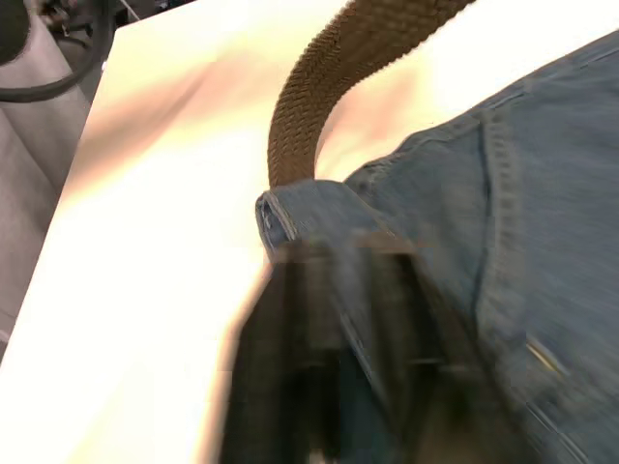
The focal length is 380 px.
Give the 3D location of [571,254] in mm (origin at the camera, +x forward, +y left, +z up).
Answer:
(145, -102, -10)

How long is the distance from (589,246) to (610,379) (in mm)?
52

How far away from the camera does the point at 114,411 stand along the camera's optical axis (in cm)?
15.7

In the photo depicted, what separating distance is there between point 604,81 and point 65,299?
322 millimetres

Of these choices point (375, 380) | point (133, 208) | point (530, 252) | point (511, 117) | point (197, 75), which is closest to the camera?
point (375, 380)

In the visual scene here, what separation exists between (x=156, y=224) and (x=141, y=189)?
4.2 centimetres

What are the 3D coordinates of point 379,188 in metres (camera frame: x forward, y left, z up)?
(0.182, -0.034, 0.020)

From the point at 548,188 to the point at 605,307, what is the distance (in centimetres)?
5.7

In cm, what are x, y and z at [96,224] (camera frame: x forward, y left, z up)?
(24.4, 13.8, 0.3)

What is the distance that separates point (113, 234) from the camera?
23.3cm

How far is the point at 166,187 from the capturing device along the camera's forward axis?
9.91 inches

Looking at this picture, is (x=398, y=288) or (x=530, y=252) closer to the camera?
(x=398, y=288)

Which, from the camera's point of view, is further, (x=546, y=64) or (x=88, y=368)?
(x=546, y=64)

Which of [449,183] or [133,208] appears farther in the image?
[133,208]

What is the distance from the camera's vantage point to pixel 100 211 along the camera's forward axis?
25.2cm

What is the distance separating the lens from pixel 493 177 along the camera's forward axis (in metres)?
0.173

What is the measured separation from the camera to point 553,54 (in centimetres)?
24.3

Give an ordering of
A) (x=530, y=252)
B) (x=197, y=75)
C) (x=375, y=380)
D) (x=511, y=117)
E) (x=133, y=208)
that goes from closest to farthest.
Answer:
(x=375, y=380) → (x=530, y=252) → (x=511, y=117) → (x=133, y=208) → (x=197, y=75)

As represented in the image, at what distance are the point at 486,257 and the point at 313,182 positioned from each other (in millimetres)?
75

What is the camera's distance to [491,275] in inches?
5.69

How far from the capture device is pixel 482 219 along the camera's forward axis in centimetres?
16.1

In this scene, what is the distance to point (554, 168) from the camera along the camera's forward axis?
0.560 ft
